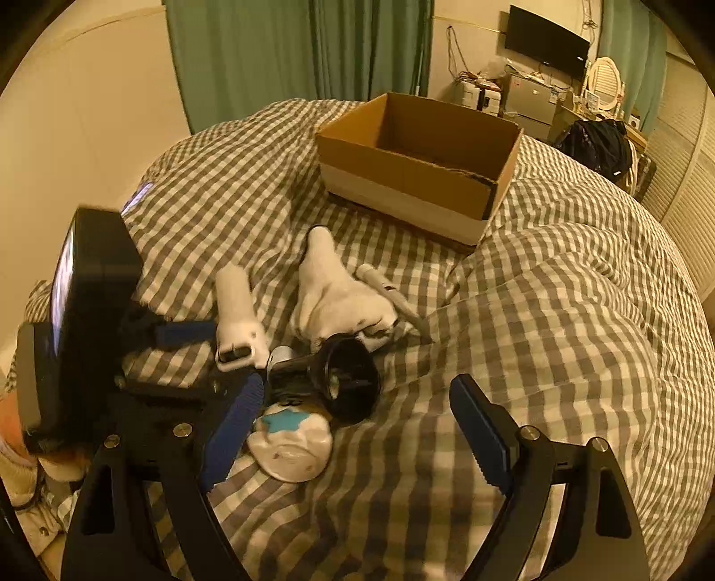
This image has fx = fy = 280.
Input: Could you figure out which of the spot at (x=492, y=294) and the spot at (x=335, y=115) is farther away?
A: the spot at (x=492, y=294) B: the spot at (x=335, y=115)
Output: B: the spot at (x=335, y=115)
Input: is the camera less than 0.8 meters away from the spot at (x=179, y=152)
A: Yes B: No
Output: A: Yes
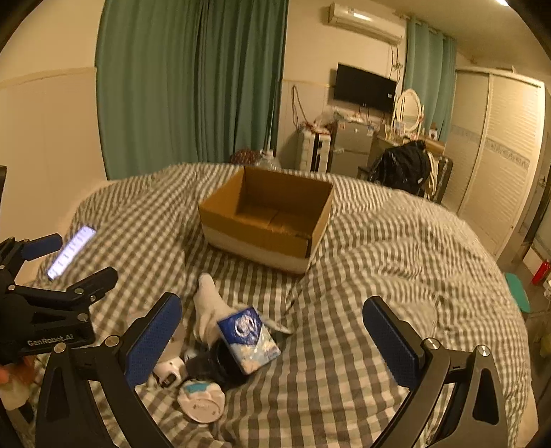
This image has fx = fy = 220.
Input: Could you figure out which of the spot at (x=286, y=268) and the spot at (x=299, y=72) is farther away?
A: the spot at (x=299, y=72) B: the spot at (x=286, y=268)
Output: A: the spot at (x=299, y=72)
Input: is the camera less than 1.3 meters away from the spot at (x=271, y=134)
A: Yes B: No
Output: B: No
